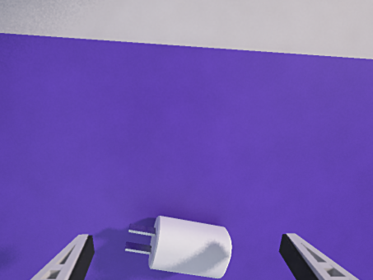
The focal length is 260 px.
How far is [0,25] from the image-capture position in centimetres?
11.9

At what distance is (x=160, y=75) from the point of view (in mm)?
132

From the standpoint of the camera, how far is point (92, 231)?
0.149 meters

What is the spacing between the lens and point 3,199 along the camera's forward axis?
138 millimetres

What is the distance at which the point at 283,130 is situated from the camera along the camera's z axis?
0.482 feet

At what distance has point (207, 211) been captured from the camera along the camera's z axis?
0.508 ft

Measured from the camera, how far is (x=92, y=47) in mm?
125

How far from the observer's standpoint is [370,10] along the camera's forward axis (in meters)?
0.137

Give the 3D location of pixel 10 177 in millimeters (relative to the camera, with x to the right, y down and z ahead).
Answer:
(-98, 21, 135)

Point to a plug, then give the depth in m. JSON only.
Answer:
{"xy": [184, 246], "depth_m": 0.130}

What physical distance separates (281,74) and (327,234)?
0.110 m

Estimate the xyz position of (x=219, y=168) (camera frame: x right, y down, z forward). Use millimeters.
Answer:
(19, 17, 149)

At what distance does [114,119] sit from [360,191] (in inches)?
6.07
